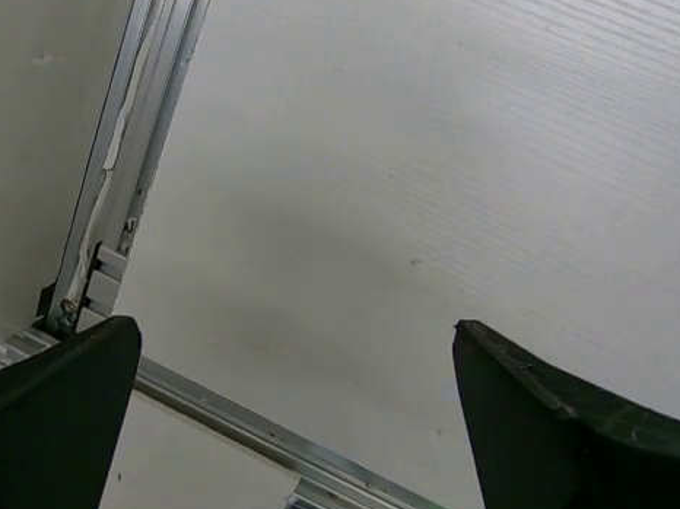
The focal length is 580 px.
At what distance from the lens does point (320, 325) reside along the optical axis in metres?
0.334

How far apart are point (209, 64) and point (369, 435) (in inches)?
9.17

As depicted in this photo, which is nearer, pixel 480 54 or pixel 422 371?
pixel 480 54

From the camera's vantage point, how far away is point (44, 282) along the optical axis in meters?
0.399

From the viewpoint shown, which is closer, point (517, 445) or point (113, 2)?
point (517, 445)

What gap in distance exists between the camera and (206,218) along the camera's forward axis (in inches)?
12.94

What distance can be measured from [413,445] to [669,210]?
188 millimetres

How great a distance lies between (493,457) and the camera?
11.6 cm

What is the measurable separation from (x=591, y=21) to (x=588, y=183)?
0.075 m

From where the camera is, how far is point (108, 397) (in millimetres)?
129

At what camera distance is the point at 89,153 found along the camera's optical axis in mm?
370

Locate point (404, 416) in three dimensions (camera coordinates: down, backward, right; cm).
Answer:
(9.6, -33.9, 3.8)

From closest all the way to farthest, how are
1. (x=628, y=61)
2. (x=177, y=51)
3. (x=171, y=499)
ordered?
(x=628, y=61) < (x=177, y=51) < (x=171, y=499)

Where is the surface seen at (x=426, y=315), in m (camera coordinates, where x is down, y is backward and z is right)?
(0.034, -0.321, 0.048)

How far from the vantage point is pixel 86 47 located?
31.9cm

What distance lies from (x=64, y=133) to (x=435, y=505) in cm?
32.1

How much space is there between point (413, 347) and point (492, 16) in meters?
0.176

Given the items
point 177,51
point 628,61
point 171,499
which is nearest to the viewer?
point 628,61

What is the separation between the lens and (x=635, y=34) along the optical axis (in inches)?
10.52

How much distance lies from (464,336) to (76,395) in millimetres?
88

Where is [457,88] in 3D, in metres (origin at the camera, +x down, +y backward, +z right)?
(-0.082, -0.286, 0.058)

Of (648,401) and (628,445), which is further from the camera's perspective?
(648,401)

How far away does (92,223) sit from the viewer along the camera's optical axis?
38.9 centimetres
